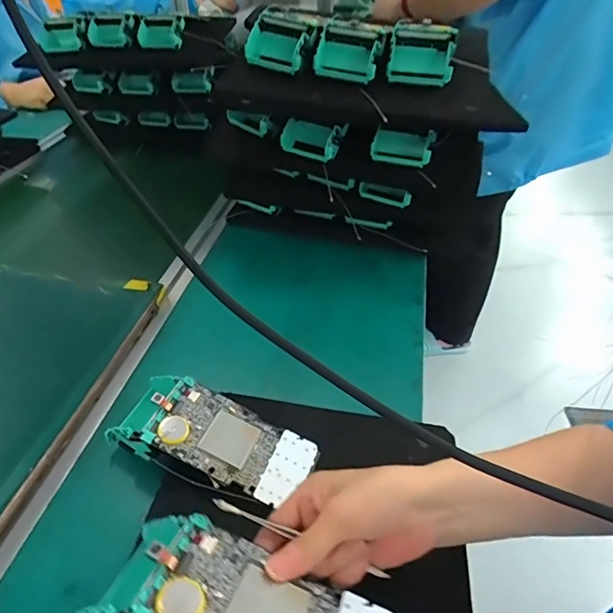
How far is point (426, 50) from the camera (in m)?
0.47
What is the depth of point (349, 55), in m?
0.48
